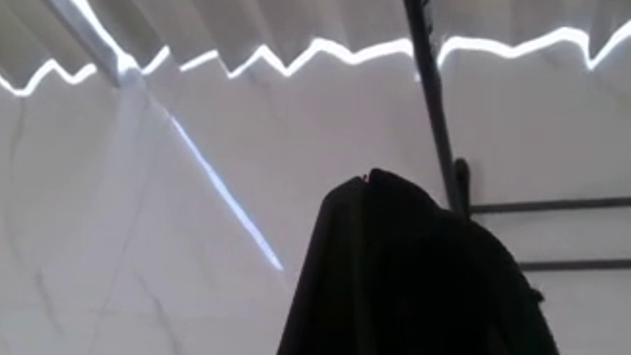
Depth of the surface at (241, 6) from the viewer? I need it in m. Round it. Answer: Around 1.6 m.
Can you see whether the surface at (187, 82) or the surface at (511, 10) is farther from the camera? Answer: The more distant is the surface at (187, 82).
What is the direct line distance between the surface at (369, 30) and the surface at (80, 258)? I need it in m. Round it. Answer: Somewhere around 0.9 m.
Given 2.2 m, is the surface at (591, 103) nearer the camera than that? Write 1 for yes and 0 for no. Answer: 1
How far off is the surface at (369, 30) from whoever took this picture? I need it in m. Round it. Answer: Roughly 1.6 m from the viewpoint.
